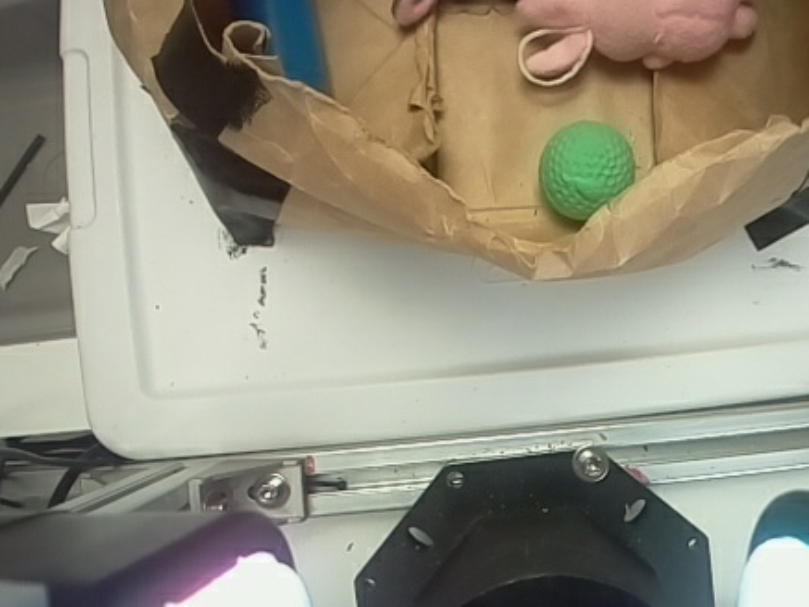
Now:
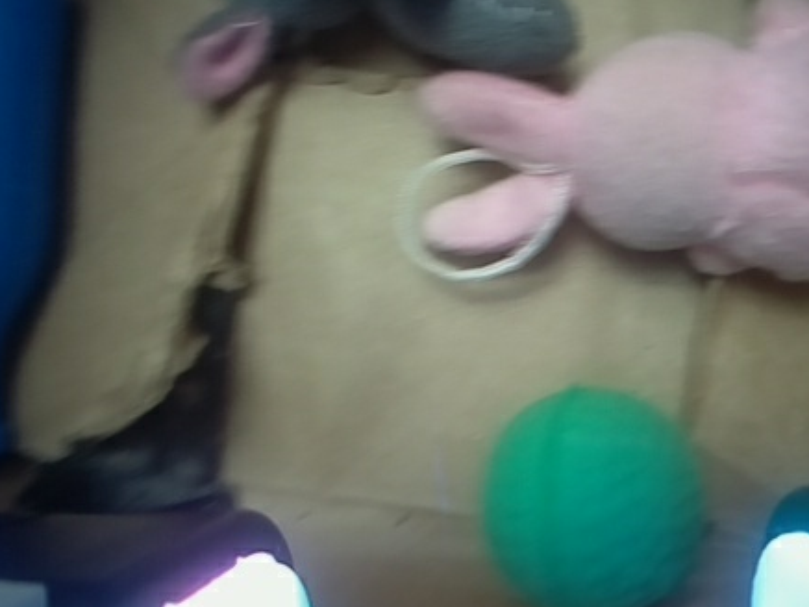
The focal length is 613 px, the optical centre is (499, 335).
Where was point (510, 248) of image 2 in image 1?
[569, 67]
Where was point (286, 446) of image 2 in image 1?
[474, 184]
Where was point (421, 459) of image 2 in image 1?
[540, 177]
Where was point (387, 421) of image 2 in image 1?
[521, 163]
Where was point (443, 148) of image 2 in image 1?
[524, 33]
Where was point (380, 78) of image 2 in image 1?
[484, 7]
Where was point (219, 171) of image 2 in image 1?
[419, 57]
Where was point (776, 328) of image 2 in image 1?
[685, 92]
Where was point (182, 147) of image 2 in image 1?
[388, 52]
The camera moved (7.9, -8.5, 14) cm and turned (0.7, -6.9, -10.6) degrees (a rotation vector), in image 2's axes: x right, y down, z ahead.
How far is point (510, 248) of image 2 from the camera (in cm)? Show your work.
Match in image 1: (569, 67)
Lens distortion: small
Corrected for the turn = (569, 67) rotated by (-0.7, 6.9, 10.6) degrees = (693, 94)
Disparity in x = 693 − 510 = 183 px
Pixels from centre = 693 − 499 = 194 px
Depth = (focal length × move right − pixels from centre × move ahead) / disparity = (613 × 7.9 − 194 × 14) / 183 = (4842.7 − 2716) / 183 = 2126.7 / 183 = 11.6 cm
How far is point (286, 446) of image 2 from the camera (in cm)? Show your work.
Match in image 1: (474, 184)
Lens distortion: small
Corrected for the turn = (474, 184) rotated by (-0.7, 6.9, 10.6) degrees = (575, 196)
Disparity in x = 575 − 286 = 289 px
Pixels from centre = 575 − 499 = 76 px
Depth = (focal length × move right − pixels from centre × move ahead) / disparity = (613 × 7.9 − 76 × 14) / 289 = (4842.7 − 1064) / 289 = 3778.7 / 289 = 13.1 cm
